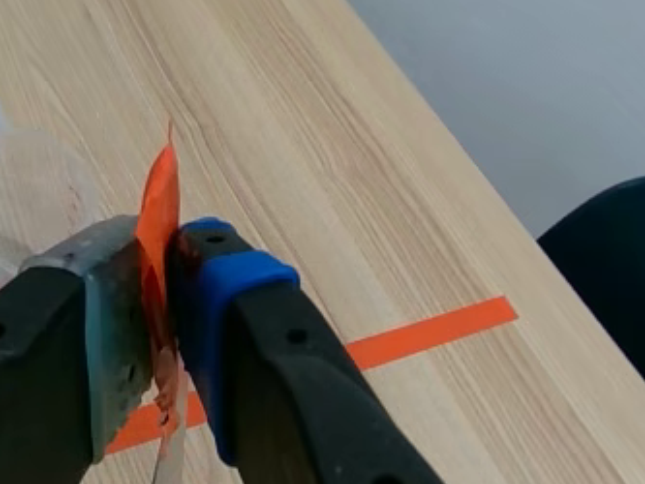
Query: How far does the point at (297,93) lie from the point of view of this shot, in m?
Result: Approximately 0.623m.
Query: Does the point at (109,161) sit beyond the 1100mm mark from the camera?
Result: no
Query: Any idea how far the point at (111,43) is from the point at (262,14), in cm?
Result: Straight line: 15.1cm.
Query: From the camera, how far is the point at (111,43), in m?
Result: 0.586m.
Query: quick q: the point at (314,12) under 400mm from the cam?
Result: no
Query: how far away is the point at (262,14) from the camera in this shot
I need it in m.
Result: That's 0.674m.
